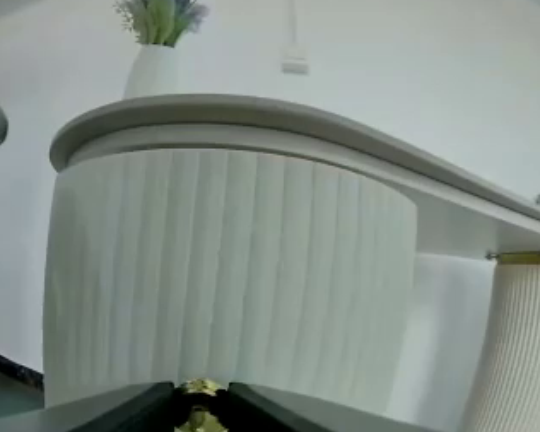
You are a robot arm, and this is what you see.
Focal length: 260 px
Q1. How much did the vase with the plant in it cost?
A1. I can't tell its price from the photo.

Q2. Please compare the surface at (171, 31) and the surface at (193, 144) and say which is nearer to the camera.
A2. The surface at (193, 144).

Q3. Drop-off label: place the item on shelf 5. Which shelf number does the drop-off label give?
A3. Shelf 5

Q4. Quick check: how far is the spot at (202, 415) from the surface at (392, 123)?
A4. 98.8 cm.

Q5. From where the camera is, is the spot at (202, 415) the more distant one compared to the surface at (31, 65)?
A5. No.

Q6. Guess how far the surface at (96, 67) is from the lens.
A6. 85.4 cm.

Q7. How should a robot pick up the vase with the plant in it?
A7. Grip the body of the vase gently and keep it upright, without squeezing the leaves or flowers.

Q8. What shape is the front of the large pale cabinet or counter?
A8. It is curved, with vertical ridges running down it.

